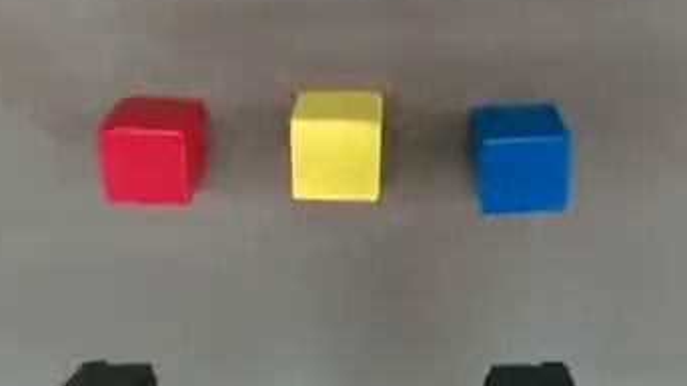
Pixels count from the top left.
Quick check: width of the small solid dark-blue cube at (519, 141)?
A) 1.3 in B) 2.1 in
B)
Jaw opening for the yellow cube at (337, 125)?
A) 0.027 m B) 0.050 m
B)
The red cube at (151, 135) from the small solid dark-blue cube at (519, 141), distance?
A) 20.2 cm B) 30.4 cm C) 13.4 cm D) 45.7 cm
A)
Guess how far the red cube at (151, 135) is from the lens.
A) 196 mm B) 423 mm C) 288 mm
B)
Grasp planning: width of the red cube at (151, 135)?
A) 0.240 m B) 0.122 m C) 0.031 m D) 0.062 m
D)
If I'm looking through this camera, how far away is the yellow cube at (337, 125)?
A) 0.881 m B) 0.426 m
B)
